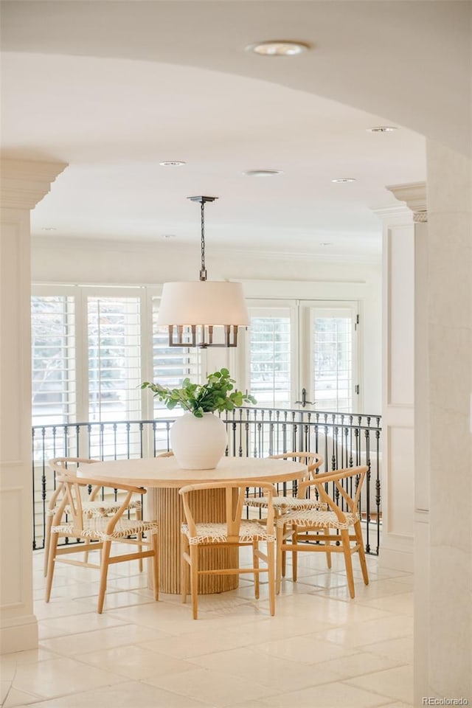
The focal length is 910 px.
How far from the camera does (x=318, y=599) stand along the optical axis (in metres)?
5.67

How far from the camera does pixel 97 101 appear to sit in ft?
12.0

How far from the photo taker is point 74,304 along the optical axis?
8969mm

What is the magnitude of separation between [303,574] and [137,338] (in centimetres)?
374

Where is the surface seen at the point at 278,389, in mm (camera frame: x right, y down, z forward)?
(481, 406, 10367)

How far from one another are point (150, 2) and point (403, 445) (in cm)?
511

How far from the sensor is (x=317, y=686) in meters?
4.12

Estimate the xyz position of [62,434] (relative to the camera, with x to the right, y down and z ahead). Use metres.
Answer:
(-1.66, 0.77, 8.74)

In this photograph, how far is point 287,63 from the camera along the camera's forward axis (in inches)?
89.7

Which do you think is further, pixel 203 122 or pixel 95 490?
pixel 95 490

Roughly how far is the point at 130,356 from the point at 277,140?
16.9ft

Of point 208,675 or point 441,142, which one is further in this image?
point 208,675

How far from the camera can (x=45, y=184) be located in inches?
189

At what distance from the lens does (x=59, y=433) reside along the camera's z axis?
8695 millimetres

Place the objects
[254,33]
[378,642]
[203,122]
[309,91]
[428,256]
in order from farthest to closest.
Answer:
[378,642] > [203,122] > [428,256] > [309,91] > [254,33]

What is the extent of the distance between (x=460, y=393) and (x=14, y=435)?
2.61 meters

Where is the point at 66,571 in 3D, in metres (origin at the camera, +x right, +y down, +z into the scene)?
(-1.21, 1.55, 6.53)

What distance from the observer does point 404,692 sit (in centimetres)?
403

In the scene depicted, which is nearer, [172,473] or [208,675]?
[208,675]

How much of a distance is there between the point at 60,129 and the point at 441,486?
7.69ft

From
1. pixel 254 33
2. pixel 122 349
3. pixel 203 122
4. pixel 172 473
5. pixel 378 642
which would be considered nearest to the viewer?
pixel 254 33

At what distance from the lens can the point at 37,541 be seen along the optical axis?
8.19 metres

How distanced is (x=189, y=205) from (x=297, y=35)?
4.68 m
